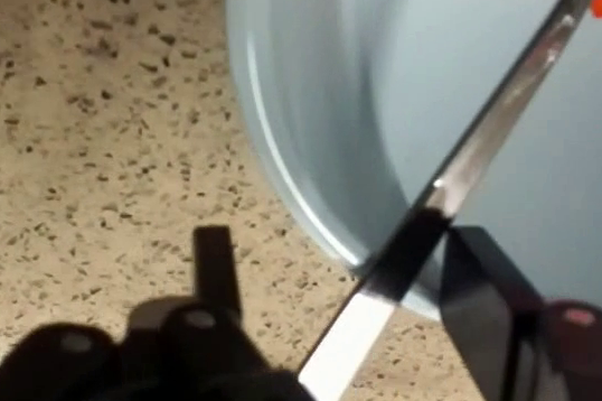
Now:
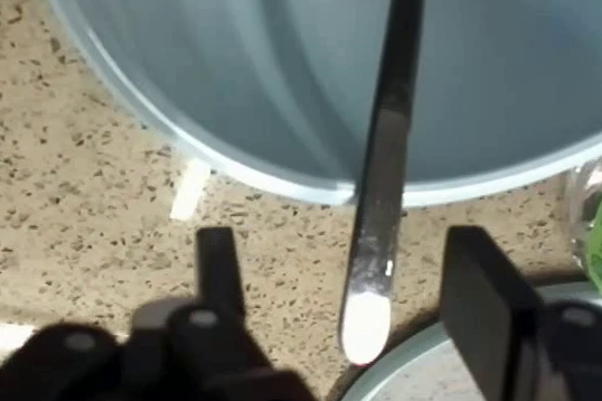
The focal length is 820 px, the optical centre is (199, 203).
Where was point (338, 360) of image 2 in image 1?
out of view
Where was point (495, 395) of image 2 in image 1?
on the gripper
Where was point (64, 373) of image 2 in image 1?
on the gripper
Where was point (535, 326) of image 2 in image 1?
on the gripper
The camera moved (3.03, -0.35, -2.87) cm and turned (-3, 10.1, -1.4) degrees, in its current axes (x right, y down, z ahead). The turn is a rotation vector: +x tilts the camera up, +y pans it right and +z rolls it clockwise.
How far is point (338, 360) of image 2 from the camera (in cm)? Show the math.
Same point in image 1: out of view, so can't triangulate
Depth by eye ≈ 38.7 cm
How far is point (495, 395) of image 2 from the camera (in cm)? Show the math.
Same point in image 1: it moves with the camera, so can't triangulate
Depth by eye ≈ 14.4 cm
